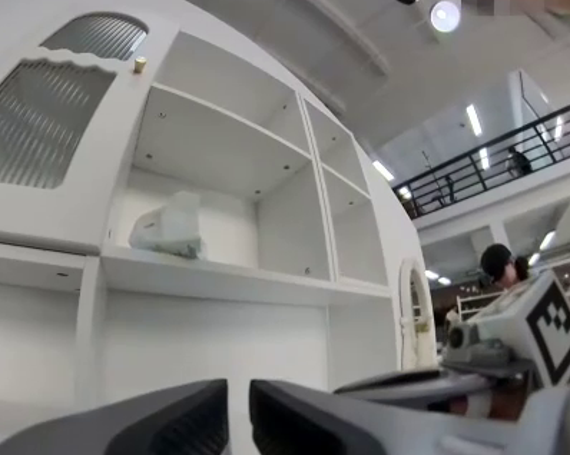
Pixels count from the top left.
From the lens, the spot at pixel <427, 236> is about 3800 millimeters away.
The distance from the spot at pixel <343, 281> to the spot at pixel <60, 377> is 607 millimeters.
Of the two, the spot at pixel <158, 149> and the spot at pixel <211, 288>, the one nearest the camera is the spot at pixel <211, 288>.
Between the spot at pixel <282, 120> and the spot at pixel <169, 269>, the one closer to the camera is the spot at pixel <169, 269>.
